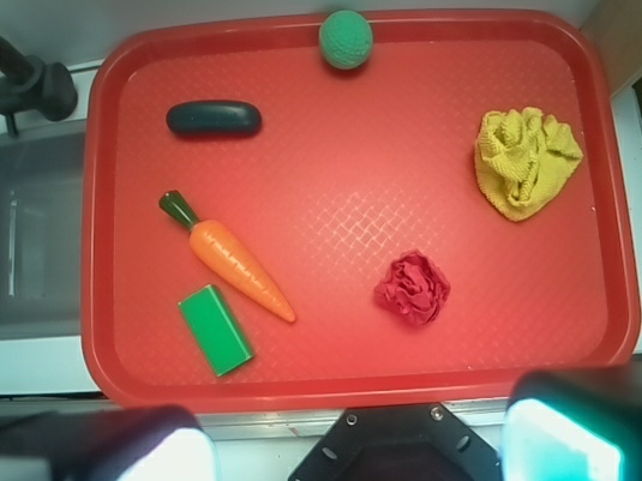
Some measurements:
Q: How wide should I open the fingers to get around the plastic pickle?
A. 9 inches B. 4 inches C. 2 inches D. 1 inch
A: D
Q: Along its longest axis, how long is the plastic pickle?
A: 3 inches
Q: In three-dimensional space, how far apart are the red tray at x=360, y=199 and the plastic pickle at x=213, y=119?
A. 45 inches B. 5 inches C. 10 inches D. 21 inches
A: B
